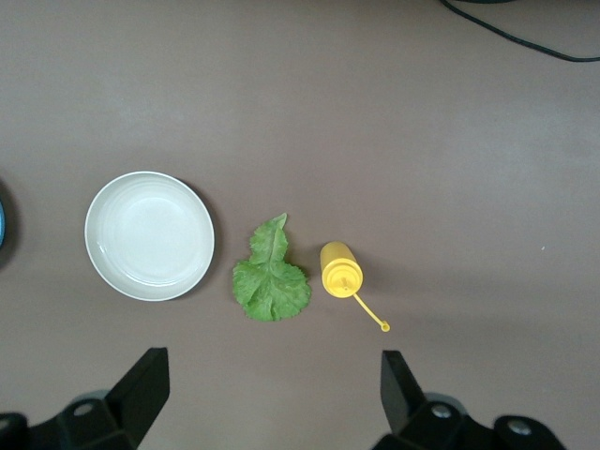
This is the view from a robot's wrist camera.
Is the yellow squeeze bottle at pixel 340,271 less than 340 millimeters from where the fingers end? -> Yes
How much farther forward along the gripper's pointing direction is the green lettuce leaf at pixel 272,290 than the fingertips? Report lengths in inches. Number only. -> 15.5
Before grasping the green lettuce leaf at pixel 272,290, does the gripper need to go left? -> Yes
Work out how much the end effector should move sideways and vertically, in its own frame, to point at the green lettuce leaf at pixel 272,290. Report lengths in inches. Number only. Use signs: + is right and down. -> (-1.3, 3.3)
